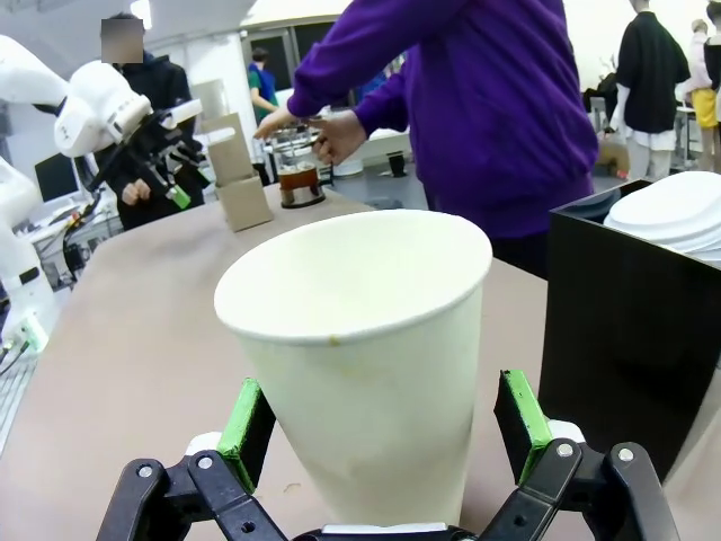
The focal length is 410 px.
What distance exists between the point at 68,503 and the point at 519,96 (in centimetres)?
68.8

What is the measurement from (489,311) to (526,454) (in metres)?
0.29

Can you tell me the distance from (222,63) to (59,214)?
437.4cm

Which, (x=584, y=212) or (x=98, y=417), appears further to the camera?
(x=98, y=417)

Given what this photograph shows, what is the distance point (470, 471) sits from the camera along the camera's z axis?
224 millimetres

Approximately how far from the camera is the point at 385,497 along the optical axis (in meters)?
0.12

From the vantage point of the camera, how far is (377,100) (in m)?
0.78

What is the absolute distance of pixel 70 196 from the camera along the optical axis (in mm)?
2586

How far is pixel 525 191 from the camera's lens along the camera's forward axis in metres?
0.56

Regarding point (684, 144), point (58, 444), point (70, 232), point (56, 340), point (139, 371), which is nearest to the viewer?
point (58, 444)

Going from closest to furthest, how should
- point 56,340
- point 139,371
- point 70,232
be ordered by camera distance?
point 139,371
point 56,340
point 70,232

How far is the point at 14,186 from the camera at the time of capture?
66.4cm

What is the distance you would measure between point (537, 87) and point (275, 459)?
1.829ft

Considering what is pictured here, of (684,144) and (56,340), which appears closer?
(56,340)

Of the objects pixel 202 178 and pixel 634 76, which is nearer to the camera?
pixel 202 178

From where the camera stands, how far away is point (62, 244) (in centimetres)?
192.9

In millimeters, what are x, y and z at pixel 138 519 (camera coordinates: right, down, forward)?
(-49, 53, 70)

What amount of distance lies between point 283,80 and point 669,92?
18.856 feet

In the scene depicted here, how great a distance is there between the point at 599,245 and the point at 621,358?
0.06 metres

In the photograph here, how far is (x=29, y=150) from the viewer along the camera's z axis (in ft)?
15.20

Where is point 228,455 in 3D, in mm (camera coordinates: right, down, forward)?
(-34, 46, 97)

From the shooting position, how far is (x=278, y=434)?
0.918 feet

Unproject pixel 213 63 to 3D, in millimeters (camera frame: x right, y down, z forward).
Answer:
(-2294, -3382, 5565)
